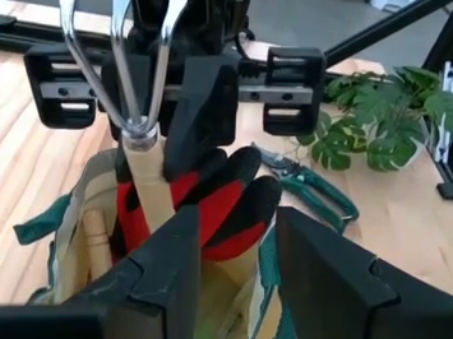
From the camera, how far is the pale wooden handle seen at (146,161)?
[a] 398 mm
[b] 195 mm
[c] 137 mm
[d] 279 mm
b
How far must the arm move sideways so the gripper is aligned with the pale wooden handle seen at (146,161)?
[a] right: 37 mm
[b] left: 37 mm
b
